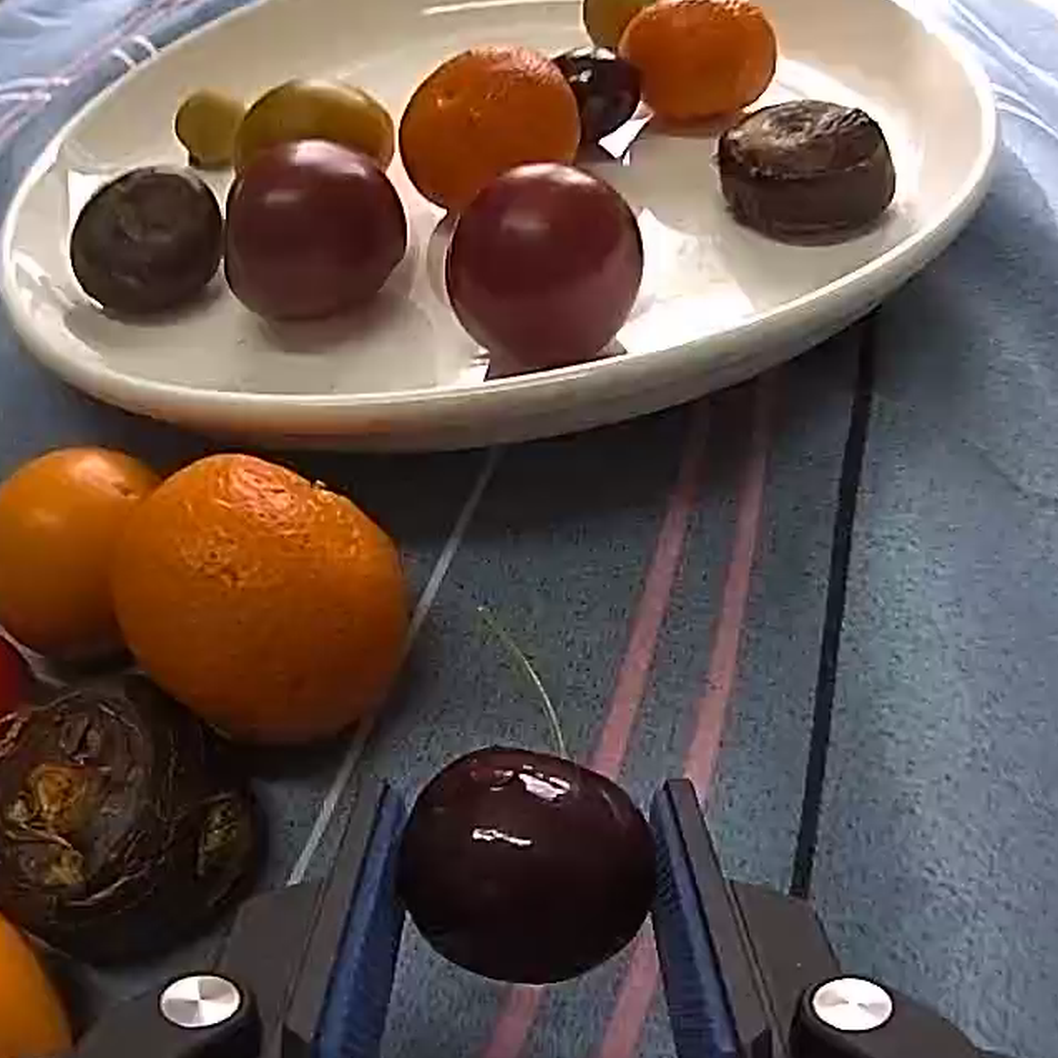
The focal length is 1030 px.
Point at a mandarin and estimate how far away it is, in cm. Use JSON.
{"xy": [259, 595], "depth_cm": 13.6}
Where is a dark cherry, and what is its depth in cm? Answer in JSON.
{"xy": [527, 857], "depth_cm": 11.0}
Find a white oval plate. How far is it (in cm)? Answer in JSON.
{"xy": [334, 401], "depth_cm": 16.2}
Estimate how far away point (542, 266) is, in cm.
18.1
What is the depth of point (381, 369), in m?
0.212
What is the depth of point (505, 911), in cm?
11.0
